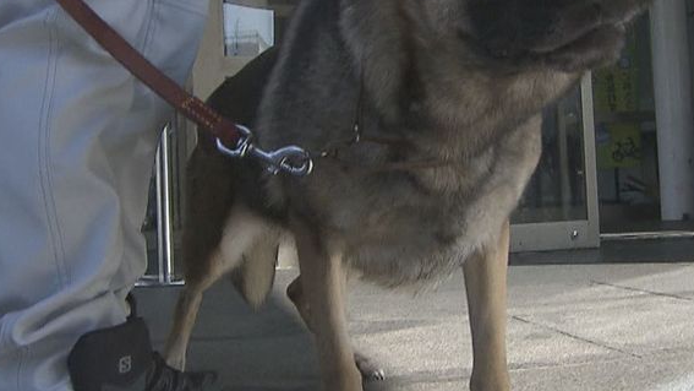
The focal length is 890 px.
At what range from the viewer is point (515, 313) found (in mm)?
4001

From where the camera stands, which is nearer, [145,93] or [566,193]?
[145,93]

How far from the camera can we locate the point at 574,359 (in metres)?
2.94

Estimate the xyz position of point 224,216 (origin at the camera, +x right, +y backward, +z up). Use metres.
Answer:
(-0.39, -2.88, -0.06)

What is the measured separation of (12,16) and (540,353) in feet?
6.93

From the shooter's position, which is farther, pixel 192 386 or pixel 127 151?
pixel 192 386

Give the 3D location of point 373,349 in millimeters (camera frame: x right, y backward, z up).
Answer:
(102, -3307, -561)

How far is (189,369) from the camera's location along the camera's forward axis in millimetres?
3123

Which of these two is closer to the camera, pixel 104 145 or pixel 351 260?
pixel 104 145

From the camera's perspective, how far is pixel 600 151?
10.2 m

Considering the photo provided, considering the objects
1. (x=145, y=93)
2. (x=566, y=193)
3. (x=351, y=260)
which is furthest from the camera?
(x=566, y=193)

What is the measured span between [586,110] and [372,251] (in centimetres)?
492

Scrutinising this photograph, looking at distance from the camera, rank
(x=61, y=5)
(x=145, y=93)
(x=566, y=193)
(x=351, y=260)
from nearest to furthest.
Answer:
(x=61, y=5), (x=145, y=93), (x=351, y=260), (x=566, y=193)

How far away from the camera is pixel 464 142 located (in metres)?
2.06

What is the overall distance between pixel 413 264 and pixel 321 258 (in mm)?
227

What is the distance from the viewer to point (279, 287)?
16.9 ft

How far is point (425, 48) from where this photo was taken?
6.73 ft

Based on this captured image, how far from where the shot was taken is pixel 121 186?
1869mm

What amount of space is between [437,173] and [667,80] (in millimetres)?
7803

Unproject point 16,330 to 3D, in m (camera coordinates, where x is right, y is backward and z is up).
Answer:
(-0.57, -1.58, -0.23)

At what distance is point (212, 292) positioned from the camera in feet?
17.6

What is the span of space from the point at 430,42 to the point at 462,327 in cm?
188

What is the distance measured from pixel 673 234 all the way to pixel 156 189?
4475 mm
